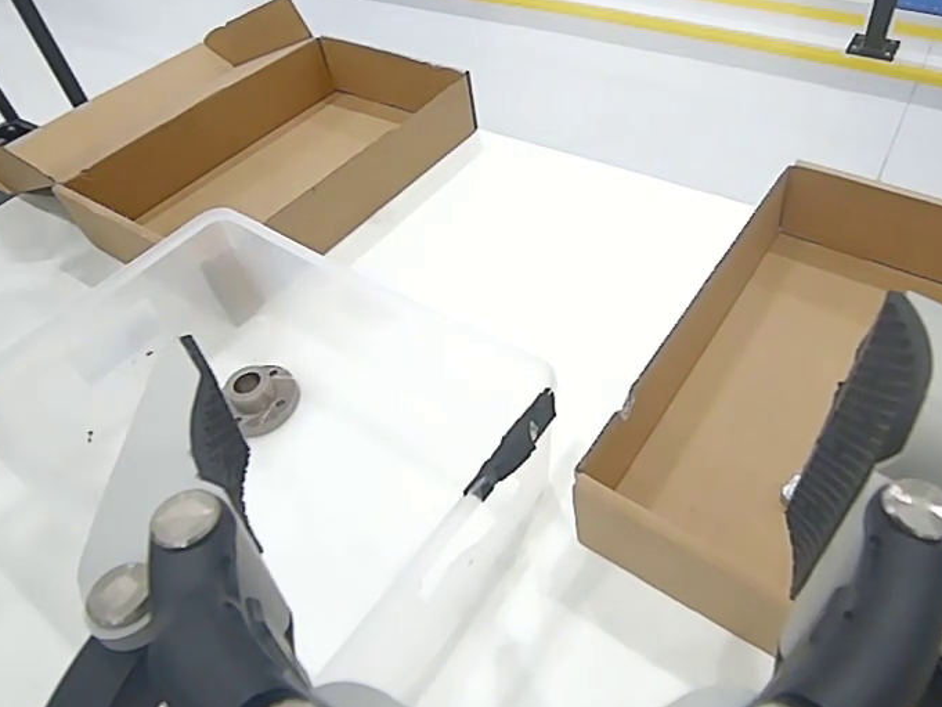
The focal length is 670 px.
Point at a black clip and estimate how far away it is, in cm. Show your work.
Location: (511, 443)
Edge pixels: (475, 496), (555, 399)
Span in the image = sqrt((555 - 475)^2 + (496 - 399)^2) = 126 px
Physical span ≈ 6.0 cm
Distance from the camera = focal length * physical span / span in the image = 670 * 6.0 / 126 = 31.9 cm
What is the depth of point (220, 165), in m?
0.69
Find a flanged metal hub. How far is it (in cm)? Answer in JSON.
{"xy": [262, 397], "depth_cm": 44.0}
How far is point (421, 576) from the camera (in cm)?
30.7
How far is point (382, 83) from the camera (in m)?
0.72
